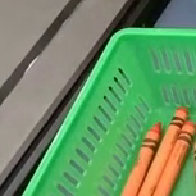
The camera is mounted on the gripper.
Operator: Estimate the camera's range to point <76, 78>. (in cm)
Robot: Its depth is about 30.0 cm.
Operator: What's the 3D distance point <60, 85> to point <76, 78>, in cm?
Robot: Roughly 135.7 cm.
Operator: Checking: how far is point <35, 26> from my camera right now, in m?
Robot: 1.993 m from the camera.
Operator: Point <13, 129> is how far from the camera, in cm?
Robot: It's 159.2 cm away.
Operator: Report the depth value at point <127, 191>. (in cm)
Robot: Close to 22.6 cm.
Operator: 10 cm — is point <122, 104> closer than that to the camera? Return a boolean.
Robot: False
